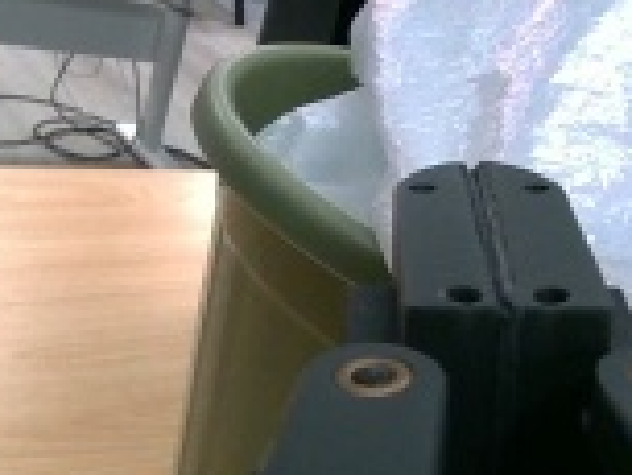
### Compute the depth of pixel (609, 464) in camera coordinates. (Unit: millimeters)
That's 72 mm.

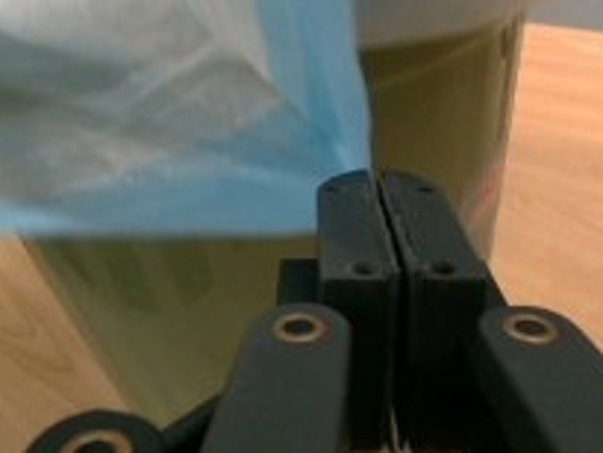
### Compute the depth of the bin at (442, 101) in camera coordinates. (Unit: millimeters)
That's 167 mm.

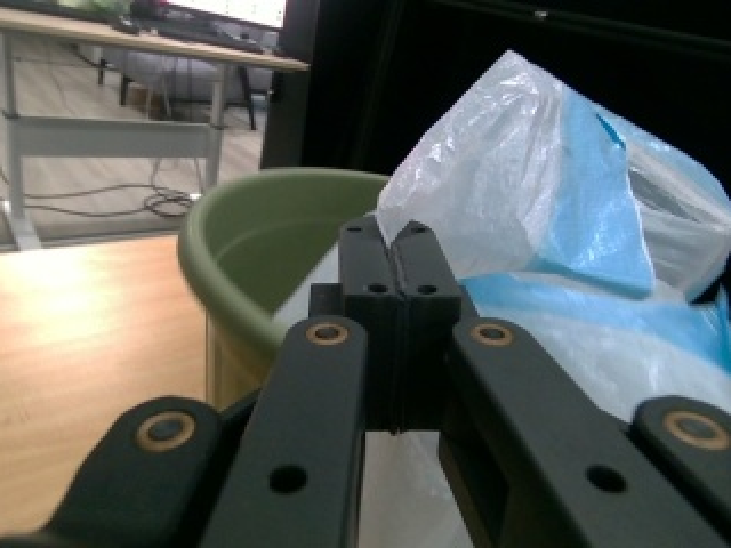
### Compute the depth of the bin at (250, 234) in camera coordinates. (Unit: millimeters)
That's 259 mm.

